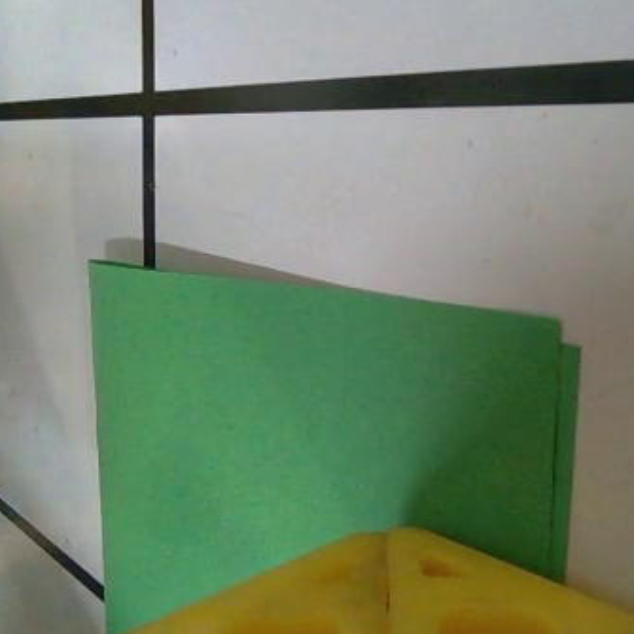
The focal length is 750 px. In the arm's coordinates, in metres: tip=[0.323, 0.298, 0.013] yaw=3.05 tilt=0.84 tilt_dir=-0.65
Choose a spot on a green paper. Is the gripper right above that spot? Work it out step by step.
Green paper: pixel (281, 419)
Going straight down, the gripper lands at: (404, 563)
Offset right in the picture ≈ -0.022 m
Offset up in the picture ≈ 0.015 m
Picture right, in the arm's axes = (cos(yaw), sin(yaw)) = (cos(3.05), sin(3.05)) = (-0.996, 0.091)
Picture up, in the arm's axes = (-sin(yaw), cos(yaw)) = (-0.091, -0.996)
Move = offset right × picture right + offset up × picture up = -0.022 × (-0.996, 0.091) + 0.015 × (-0.091, -0.996) = (0.021, -0.017) m
New position = tip + move = (0.323, 0.298) + (0.021, -0.017) = (0.344, 0.281) m
Length of the move = √(0.021² + (-0.017)²) = 0.027 m
Lined up (within 0.02 m)? 0.027 ≥ 0.02, so no
